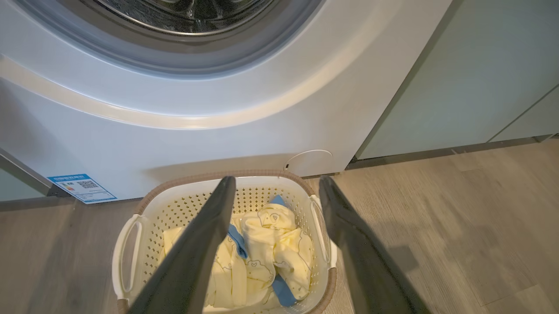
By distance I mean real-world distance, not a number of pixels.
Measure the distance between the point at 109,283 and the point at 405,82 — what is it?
64.3 cm

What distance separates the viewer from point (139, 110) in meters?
0.294

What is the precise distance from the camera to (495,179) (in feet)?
2.043

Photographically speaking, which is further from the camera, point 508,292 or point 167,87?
point 508,292

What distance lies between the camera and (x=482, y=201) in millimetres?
574

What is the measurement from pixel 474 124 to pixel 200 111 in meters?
0.595

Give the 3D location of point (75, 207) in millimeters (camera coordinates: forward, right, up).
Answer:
(479, -477, -129)

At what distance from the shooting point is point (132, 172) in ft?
1.258

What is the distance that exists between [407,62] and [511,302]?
22.71 inches

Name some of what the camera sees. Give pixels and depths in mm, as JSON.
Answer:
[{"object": "blue sticker", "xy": [81, 188], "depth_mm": 398}]

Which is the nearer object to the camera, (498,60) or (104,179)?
(498,60)

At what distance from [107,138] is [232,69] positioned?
210 mm

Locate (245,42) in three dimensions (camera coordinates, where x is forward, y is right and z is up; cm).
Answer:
(25.3, -4.1, 13.2)

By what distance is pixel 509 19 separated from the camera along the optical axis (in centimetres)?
26.1

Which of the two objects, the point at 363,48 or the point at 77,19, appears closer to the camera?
the point at 77,19

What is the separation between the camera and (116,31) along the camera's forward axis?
225 millimetres

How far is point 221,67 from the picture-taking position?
27.2cm

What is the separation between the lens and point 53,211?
0.473 metres
